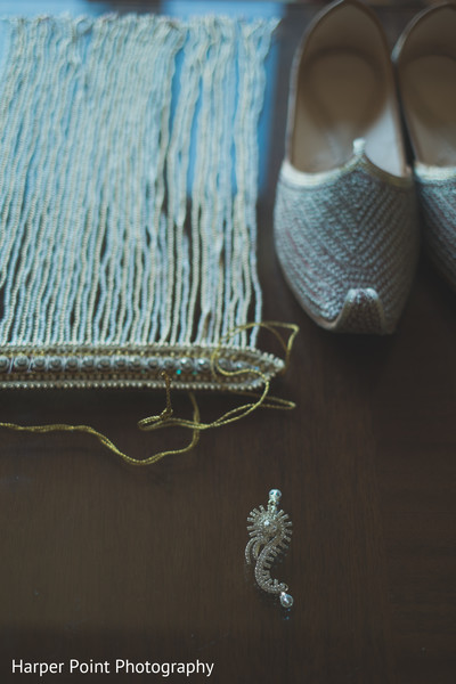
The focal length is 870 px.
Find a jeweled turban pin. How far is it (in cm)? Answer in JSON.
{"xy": [269, 545], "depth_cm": 55.3}
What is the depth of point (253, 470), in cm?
57.5
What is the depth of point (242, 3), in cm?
76.9
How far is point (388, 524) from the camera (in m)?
0.56
